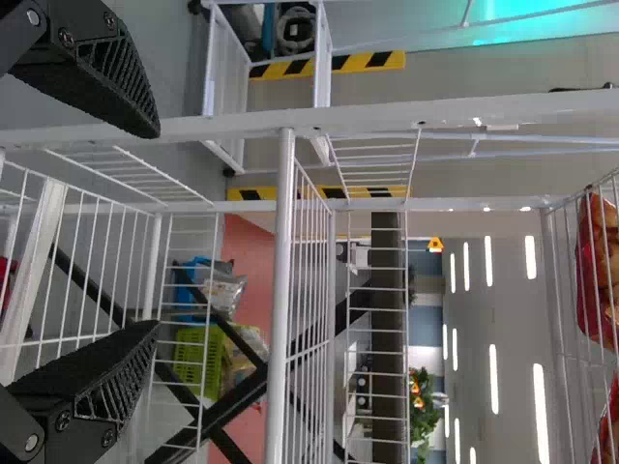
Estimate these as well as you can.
Operator: Which is nearer in depth, point <614, 231> or point <223, 417>?
Robot: point <614, 231>
Operator: How far is point <601, 65> from me, looking through this camera? A rough figure will do.
Robot: approximately 161cm
Operator: Tell me the distance between point <614, 231> and point <273, 382>. A rough figure will do.
Robot: approximately 37cm
Operator: Camera-to-point <273, 382> range? A rough figure will do.
Robot: approximately 30cm
